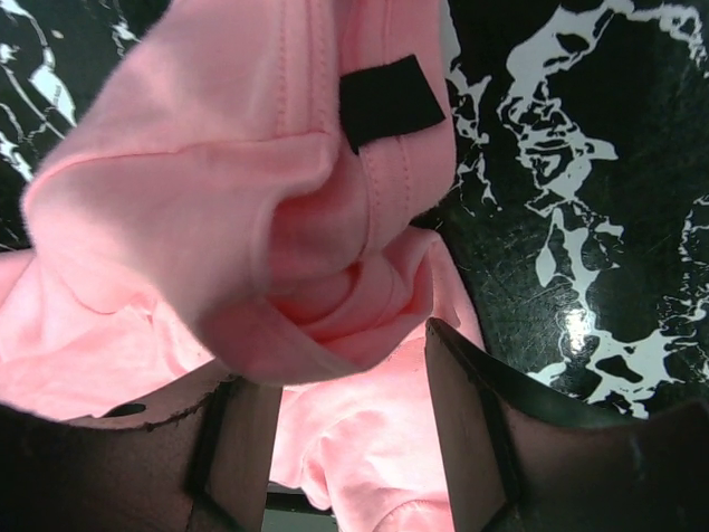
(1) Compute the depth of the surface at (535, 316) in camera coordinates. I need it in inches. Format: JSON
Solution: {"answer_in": 6.3}
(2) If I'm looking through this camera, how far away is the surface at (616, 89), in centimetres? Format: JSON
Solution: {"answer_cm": 11.3}
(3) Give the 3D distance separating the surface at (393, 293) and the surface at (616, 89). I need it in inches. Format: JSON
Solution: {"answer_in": 3.1}
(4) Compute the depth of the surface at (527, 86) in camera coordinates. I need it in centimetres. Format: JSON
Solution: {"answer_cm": 11.9}
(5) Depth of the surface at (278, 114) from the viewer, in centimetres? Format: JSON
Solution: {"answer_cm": 9.3}
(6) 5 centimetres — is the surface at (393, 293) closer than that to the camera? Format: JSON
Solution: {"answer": false}
